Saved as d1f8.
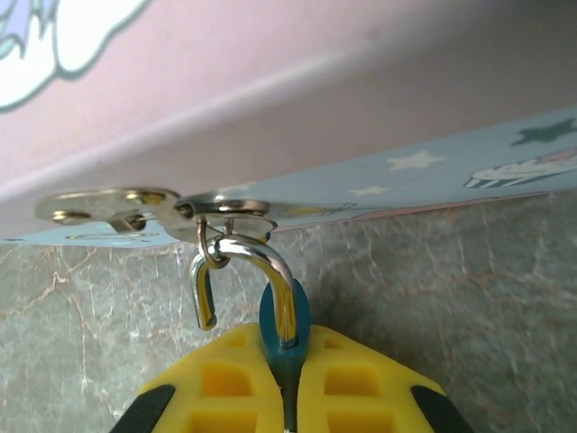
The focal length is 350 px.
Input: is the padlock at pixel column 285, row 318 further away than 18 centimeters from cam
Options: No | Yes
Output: No
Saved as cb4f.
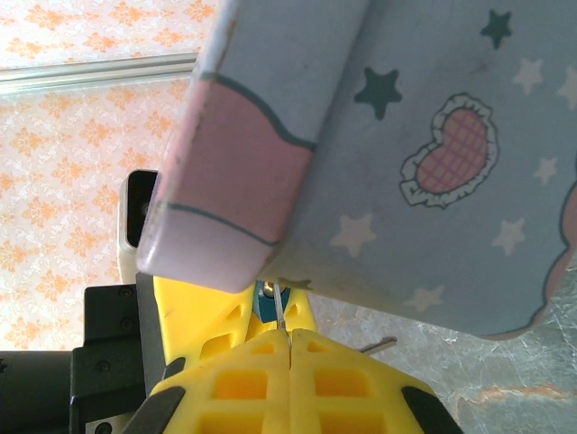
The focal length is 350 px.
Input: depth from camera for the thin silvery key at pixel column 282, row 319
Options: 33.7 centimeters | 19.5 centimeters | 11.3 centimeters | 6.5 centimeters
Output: 11.3 centimeters
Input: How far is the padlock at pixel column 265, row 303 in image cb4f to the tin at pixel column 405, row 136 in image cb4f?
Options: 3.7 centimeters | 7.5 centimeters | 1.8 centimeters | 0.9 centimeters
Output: 7.5 centimeters
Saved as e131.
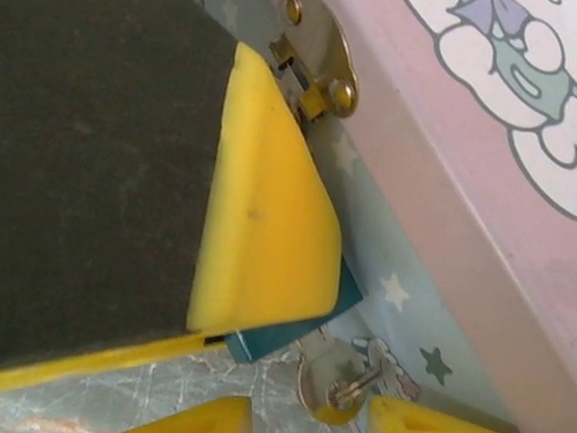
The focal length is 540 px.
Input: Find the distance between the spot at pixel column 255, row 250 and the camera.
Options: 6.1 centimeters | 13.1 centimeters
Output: 6.1 centimeters
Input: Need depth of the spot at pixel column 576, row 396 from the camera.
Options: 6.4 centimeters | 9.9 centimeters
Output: 6.4 centimeters
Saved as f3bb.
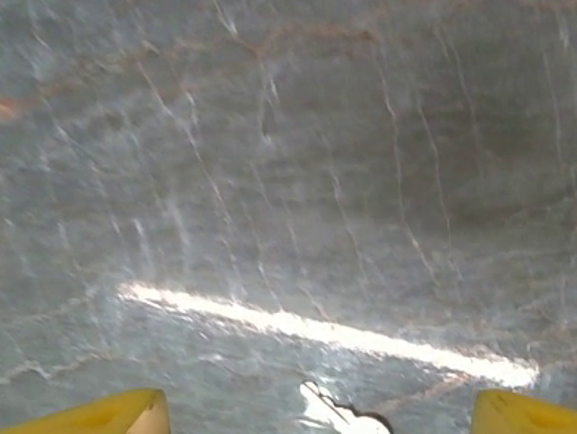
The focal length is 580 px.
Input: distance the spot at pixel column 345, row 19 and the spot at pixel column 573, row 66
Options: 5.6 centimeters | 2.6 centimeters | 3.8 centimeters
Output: 5.6 centimeters
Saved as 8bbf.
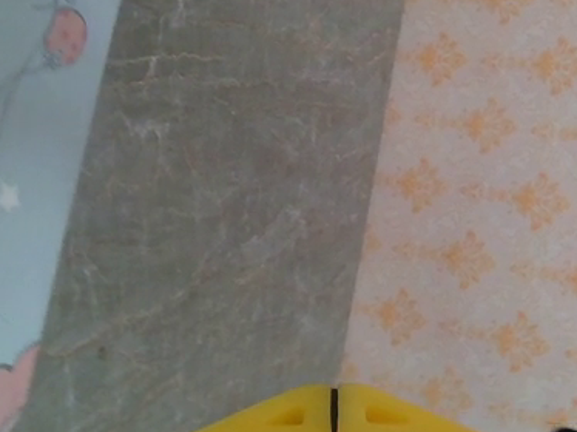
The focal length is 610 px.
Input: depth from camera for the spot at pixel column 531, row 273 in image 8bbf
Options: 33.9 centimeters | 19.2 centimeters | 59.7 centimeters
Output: 59.7 centimeters
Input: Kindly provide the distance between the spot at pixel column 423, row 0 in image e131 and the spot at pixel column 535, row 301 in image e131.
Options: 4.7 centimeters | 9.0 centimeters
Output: 4.7 centimeters
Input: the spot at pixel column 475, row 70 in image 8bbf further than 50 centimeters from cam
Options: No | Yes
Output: Yes
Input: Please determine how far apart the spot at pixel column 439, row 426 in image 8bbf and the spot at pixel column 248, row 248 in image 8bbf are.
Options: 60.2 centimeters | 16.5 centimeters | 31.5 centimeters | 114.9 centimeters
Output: 31.5 centimeters
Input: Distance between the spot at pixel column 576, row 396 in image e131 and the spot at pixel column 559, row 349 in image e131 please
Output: 0.6 centimeters
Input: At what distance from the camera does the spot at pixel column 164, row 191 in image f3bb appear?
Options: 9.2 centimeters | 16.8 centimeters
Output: 16.8 centimeters
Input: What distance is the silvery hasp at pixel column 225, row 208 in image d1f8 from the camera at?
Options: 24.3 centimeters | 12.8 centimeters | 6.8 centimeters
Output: 6.8 centimeters
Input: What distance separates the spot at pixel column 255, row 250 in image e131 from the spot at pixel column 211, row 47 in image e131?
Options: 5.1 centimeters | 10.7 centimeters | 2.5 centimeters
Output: 2.5 centimeters
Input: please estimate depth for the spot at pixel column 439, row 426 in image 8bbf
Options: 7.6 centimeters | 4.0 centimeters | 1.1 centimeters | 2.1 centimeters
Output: 7.6 centimeters
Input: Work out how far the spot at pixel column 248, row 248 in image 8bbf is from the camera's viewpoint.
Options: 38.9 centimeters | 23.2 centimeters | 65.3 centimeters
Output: 38.9 centimeters
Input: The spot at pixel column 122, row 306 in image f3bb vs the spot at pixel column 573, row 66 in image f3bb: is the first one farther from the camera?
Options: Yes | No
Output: Yes
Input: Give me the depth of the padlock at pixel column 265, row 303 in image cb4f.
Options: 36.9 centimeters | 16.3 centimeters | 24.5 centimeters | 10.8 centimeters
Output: 10.8 centimeters
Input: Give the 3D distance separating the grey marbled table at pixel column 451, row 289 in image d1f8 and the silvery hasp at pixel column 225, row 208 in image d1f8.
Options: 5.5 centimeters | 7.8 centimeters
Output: 5.5 centimeters
